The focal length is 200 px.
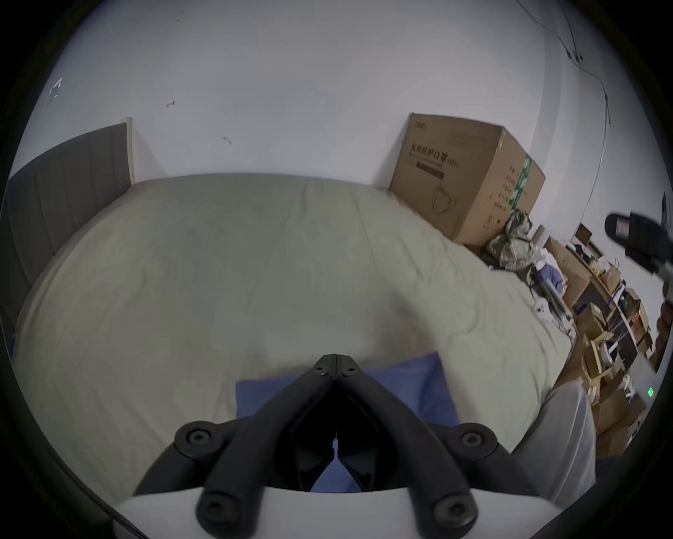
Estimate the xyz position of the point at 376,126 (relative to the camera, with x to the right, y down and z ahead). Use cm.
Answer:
(20.8, -75.6, 85.4)

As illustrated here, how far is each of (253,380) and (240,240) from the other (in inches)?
11.78

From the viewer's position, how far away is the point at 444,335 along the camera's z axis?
30.6 cm

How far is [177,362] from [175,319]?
0.071 m

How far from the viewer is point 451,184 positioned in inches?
26.41

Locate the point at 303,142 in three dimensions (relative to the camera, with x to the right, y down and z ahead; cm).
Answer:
(-16.7, -62.8, 84.1)

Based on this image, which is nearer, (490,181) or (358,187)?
(490,181)

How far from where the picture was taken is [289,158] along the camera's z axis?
87.6 cm

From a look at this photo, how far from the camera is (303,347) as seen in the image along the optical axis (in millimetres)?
245

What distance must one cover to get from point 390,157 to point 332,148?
340 mm

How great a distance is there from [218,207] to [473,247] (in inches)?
37.38

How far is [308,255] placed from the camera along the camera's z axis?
40.3 centimetres

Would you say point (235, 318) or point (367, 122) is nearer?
point (235, 318)

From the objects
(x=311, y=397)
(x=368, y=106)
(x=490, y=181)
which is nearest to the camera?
(x=311, y=397)

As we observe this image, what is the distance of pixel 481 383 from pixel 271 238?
49.9 centimetres

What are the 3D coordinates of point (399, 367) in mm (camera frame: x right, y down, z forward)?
(84, 131, 238)

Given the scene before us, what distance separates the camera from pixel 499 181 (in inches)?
20.78

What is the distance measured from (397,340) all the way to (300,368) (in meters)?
0.151

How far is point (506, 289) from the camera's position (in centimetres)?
50.1

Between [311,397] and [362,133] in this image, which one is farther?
[362,133]

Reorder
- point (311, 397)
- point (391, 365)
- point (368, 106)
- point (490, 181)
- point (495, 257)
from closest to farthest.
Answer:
point (311, 397) → point (391, 365) → point (490, 181) → point (495, 257) → point (368, 106)

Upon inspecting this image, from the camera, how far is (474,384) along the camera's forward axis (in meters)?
0.234

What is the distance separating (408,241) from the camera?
0.564 metres
